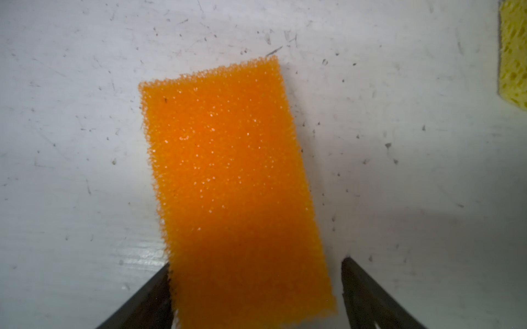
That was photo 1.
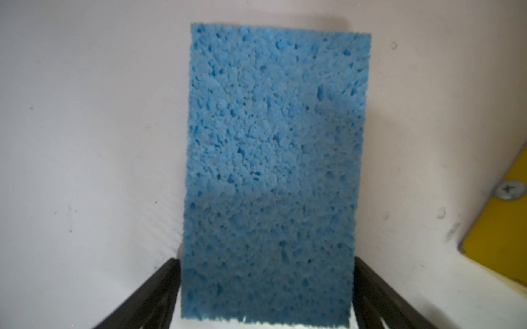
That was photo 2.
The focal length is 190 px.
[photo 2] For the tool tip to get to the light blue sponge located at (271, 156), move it 0 inches right, 2 inches up and 0 inches forward.
